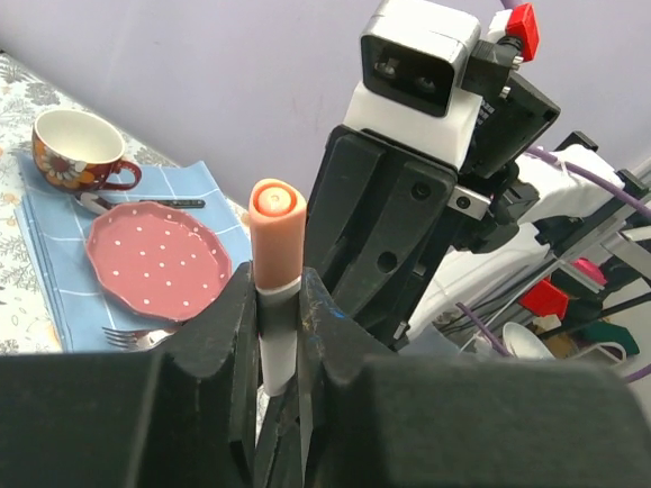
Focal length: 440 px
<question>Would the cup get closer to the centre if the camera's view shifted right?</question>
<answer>No.</answer>
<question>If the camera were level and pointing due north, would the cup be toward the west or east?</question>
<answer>West.</answer>
